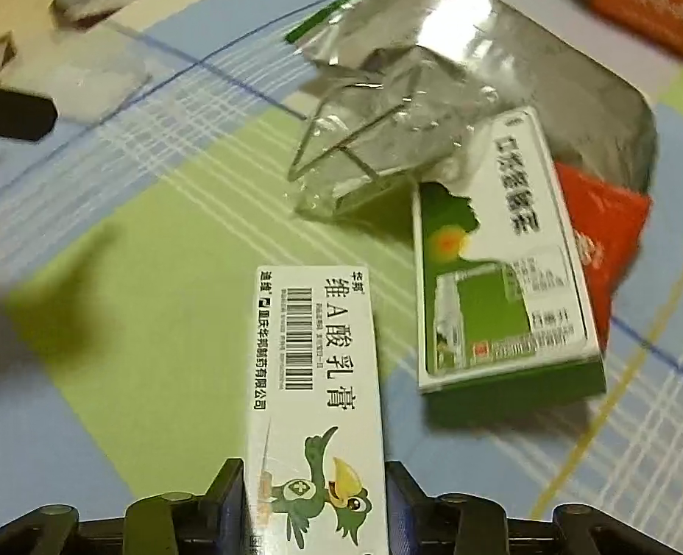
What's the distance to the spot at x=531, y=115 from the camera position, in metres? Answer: 0.20 m.
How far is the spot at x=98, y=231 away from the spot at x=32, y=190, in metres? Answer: 0.06 m.
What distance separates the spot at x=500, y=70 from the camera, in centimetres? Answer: 23 cm.
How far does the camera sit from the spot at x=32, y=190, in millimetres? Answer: 250 mm.
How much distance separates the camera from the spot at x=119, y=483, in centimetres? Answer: 16 cm.
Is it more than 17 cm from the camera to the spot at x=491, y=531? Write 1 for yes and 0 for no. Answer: 0
